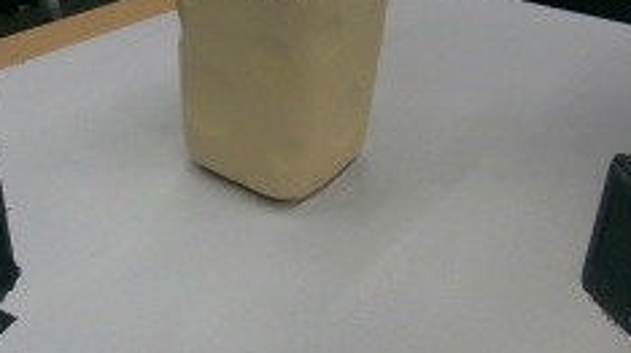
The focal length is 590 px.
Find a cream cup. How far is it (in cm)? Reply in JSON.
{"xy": [281, 60], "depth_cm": 24.7}
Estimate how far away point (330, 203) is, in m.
0.302
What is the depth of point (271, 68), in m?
0.252
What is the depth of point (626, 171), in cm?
7.3
